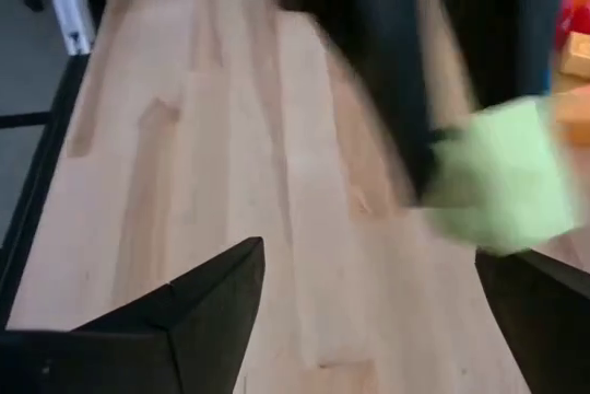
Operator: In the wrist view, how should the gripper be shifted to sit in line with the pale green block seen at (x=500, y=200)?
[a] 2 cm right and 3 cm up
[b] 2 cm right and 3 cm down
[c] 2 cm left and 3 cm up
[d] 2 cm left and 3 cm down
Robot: a
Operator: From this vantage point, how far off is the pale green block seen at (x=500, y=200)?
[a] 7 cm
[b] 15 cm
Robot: a
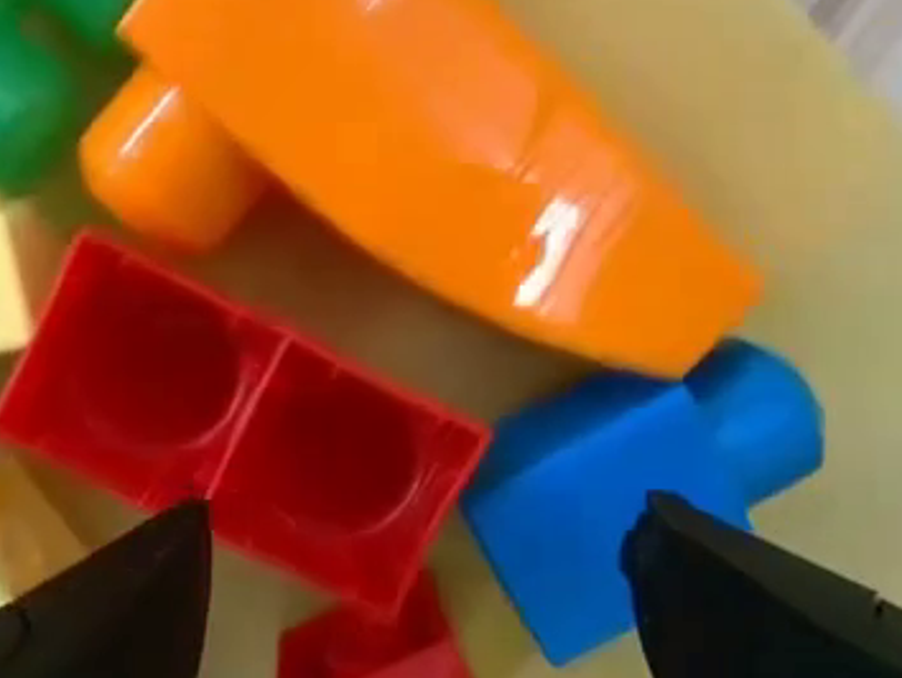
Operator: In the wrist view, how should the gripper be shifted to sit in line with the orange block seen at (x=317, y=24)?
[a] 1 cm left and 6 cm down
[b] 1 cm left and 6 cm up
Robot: b
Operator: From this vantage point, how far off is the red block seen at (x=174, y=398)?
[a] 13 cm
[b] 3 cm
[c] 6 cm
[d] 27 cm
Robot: a
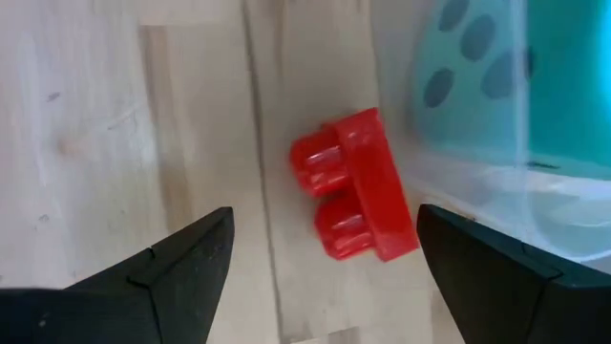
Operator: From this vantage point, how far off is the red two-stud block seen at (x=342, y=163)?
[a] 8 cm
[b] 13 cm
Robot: b
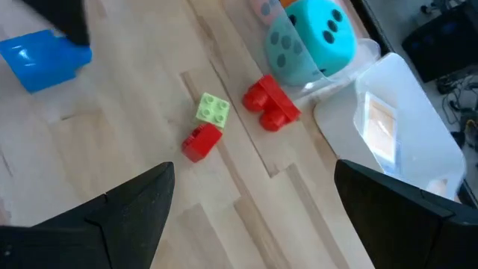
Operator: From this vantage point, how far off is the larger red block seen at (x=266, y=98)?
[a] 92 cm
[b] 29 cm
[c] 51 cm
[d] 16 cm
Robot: b
